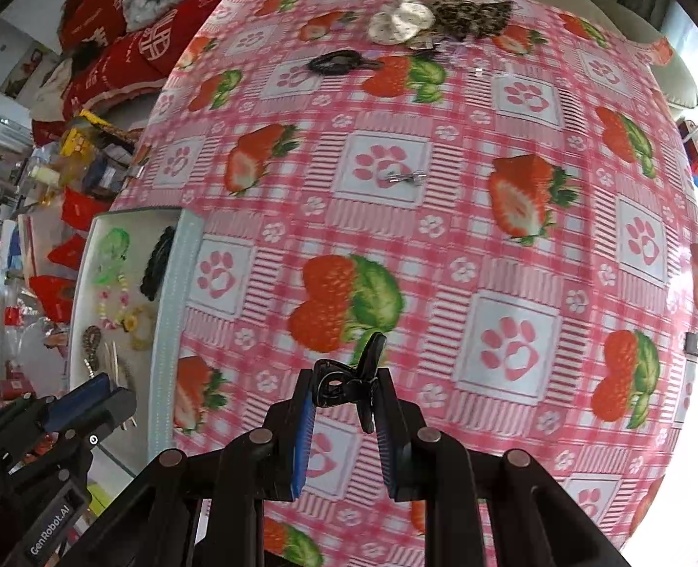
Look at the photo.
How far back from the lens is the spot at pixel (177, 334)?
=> around 25.5 centimeters
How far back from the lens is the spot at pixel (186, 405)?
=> around 24.9 centimeters
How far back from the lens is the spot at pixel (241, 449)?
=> around 6.3 centimeters
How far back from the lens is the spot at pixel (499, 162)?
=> around 21.8 centimeters
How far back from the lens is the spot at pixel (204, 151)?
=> around 30.1 centimeters
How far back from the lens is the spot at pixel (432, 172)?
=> around 23.1 centimeters
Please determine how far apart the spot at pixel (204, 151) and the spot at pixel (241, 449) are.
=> around 34.1 centimeters
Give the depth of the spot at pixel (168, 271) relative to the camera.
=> around 23.6 centimeters
